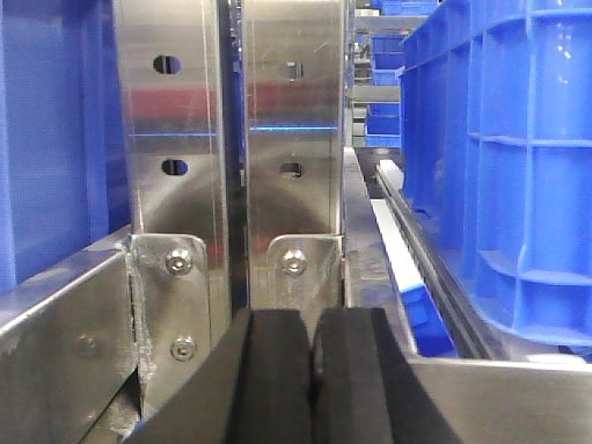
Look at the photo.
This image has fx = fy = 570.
[INFO] closer to camera (the large blue bin at (557, 152) vs point (99, 21)): large blue bin at (557, 152)
[INFO] viewer distance to point (184, 89) (cm): 27
[INFO] point (297, 73) → the large blue bin at (557, 152) length (cm): 12
[INFO] viewer distance to point (162, 332) (cm): 31
